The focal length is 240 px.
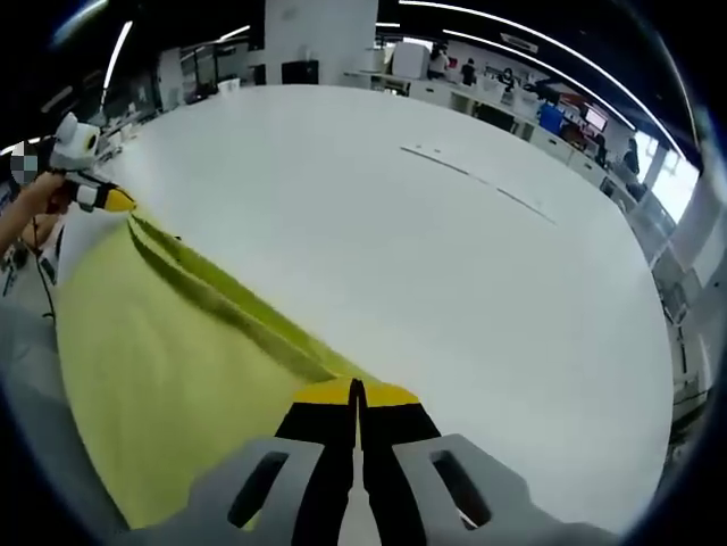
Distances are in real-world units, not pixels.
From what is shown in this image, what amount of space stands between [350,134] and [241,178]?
0.726 feet

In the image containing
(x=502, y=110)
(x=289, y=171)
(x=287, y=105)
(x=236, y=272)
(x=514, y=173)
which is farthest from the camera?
(x=502, y=110)

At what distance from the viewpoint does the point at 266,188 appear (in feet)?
0.857

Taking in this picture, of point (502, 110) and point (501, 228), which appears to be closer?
point (501, 228)

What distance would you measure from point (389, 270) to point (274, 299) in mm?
92

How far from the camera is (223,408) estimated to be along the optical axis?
0.115 meters

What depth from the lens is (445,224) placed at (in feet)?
0.781

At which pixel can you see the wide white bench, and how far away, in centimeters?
[454, 263], 20.4 centimeters

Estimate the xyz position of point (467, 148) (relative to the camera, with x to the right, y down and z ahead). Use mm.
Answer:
(225, -260, 414)

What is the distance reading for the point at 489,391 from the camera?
0.431ft

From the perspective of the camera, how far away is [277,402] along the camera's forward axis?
12.3 centimetres

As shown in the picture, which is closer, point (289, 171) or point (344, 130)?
point (289, 171)

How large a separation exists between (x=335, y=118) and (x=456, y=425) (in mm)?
575

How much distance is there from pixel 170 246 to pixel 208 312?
90mm

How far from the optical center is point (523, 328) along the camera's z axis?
0.164 m

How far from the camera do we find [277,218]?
0.738 ft

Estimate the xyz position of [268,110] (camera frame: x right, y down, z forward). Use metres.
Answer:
(-0.254, -0.459, 0.530)

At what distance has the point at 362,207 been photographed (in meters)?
0.244
